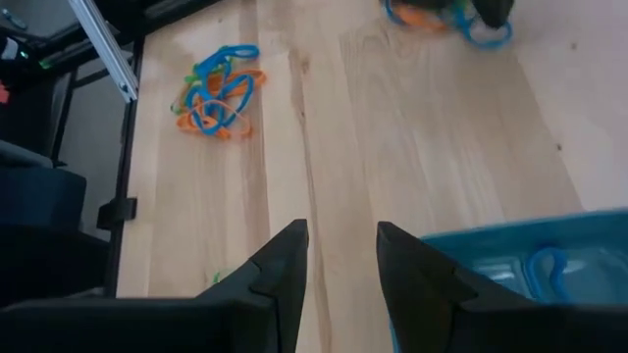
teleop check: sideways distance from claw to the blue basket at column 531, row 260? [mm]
Right 131 mm.
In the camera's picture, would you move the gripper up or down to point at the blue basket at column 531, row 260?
Down.
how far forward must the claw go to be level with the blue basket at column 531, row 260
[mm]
About 78 mm.
